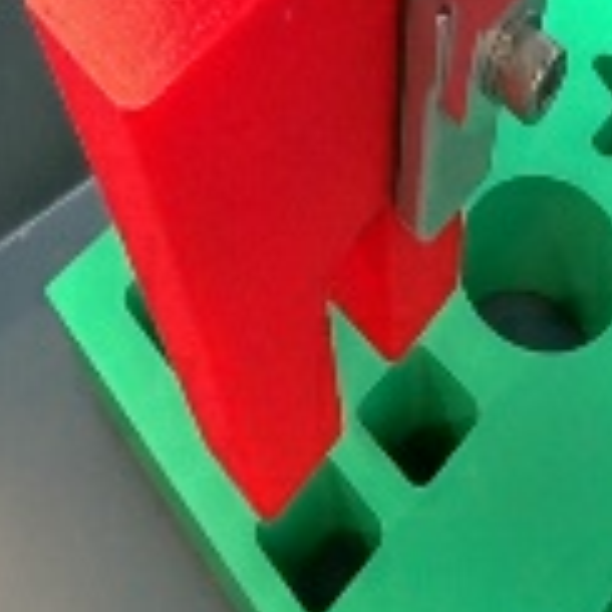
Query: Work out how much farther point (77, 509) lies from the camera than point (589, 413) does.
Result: 5.9 centimeters
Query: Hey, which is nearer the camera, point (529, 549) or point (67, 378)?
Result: point (529, 549)
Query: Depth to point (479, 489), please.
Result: 21.3 centimeters
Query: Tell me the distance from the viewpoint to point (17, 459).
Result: 28.8 centimeters
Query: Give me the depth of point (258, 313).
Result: 13.7 centimeters
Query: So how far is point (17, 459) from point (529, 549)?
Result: 18.3 centimeters
